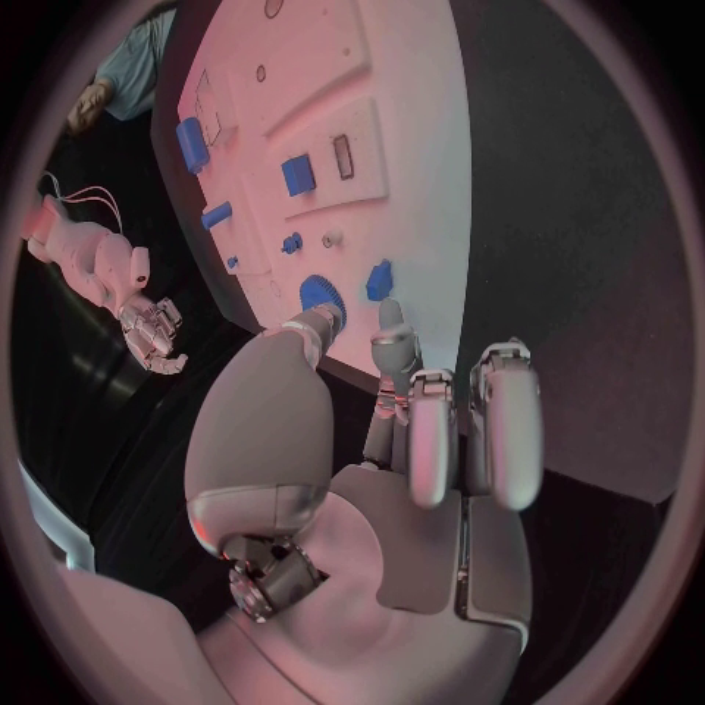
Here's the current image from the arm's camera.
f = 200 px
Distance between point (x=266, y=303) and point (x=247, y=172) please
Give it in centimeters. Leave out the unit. 17.5
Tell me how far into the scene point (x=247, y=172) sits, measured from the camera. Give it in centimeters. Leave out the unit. 16.3
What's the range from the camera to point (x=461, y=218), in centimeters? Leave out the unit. 9.6
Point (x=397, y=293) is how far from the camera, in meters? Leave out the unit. 0.154
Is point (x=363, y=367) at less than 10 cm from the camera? No
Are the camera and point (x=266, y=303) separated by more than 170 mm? Yes
